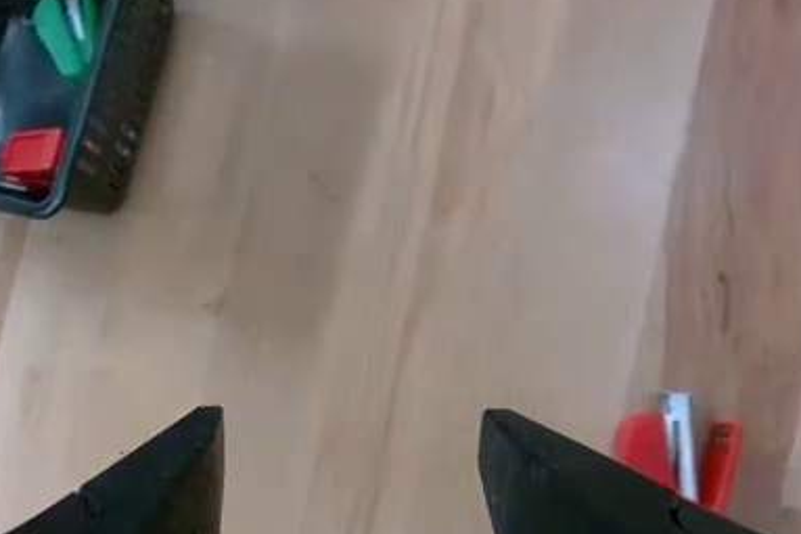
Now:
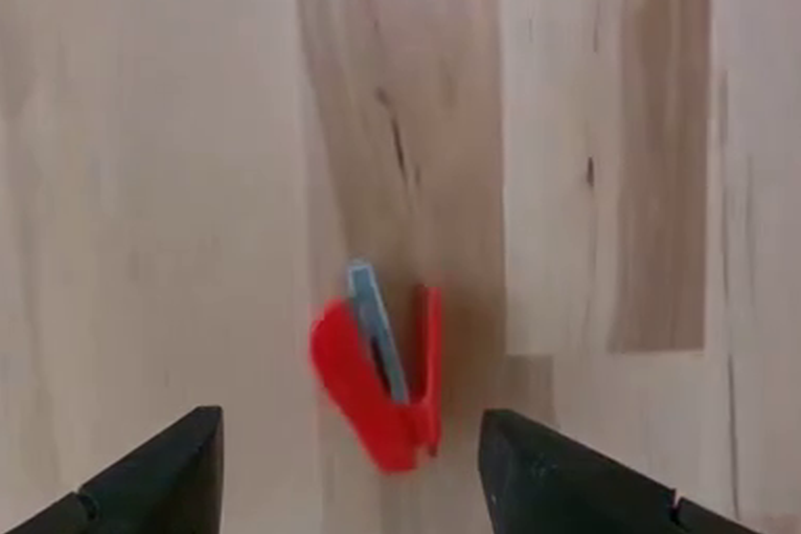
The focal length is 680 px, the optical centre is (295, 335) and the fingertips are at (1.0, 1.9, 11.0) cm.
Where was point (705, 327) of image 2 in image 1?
out of view
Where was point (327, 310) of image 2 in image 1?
[634, 416]
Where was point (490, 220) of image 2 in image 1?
[791, 393]
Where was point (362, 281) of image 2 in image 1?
[673, 404]
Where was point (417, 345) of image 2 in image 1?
[707, 473]
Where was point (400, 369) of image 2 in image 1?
[692, 482]
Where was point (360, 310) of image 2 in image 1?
[666, 426]
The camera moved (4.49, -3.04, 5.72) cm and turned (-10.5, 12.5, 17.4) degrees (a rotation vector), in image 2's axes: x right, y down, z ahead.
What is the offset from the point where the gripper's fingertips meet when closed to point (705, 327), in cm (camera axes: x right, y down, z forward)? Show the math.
In image 1: out of view, so can't triangulate
Depth by eye ~ 15.1 cm
Right of the camera = (x - centre x) * depth / focal length = (705 - 295) * 15.1 / 680 = 9.1 cm
Down from the camera = (y - centre y) * depth / focal length = (327 - 335) * 15.1 / 680 = -0.2 cm
Offset = (right, down, depth) - fingertips = (9.1, -0.2, 15.1) - (1.0, 1.9, 11.0) = (8.1, -2.1, 4.1) cm
Is that point where the fingertips would close? no
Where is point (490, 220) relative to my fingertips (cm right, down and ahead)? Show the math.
In image 1: (791, 393)
Lens distortion: too large to triangulate
Depth by eye ~ 15.2 cm
Right of the camera = (x - centre x) * depth / focal length = (490 - 295) * 15.2 / 680 = 4.4 cm
Down from the camera = (y - centre y) * depth / focal length = (220 - 335) * 15.2 / 680 = -2.6 cm
Offset = (right, down, depth) - fingertips = (4.4, -2.6, 15.2) - (1.0, 1.9, 11.0) = (3.4, -4.5, 4.2) cm
Is that point where the fingertips would close? no
